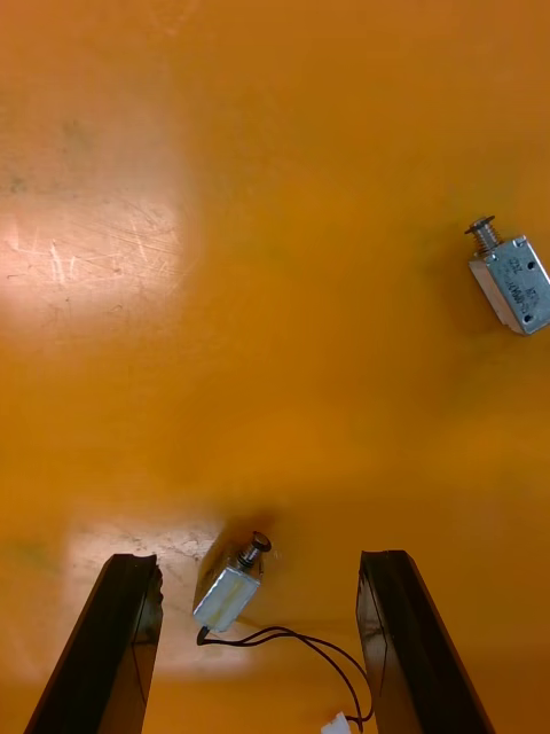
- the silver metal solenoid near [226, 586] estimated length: 1.2 in.
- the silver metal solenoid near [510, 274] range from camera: 3.8 in.
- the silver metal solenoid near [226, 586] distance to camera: 4.7 in.
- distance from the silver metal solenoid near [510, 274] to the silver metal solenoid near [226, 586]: 4.1 in.
